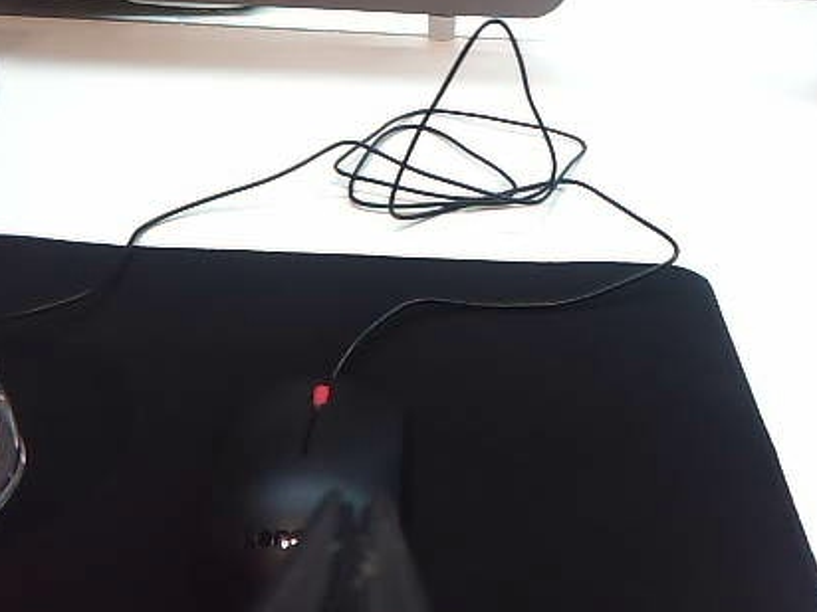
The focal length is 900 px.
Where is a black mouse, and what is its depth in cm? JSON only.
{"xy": [308, 436], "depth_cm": 28.3}
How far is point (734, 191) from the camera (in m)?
0.51
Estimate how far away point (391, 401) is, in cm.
31.8
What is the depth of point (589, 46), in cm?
72.3
